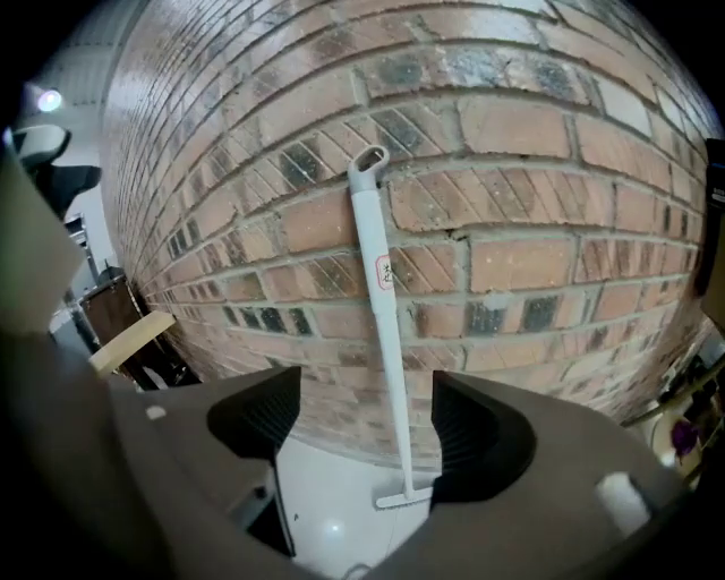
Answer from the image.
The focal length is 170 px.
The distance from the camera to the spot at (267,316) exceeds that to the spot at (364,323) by 5.0 centimeters.
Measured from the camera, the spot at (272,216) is 17.2 centimeters away.
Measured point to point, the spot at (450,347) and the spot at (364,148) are 22.1 centimeters apart.
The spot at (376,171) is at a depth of 12.2 centimeters.
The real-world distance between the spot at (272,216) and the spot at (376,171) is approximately 12.4 centimeters.
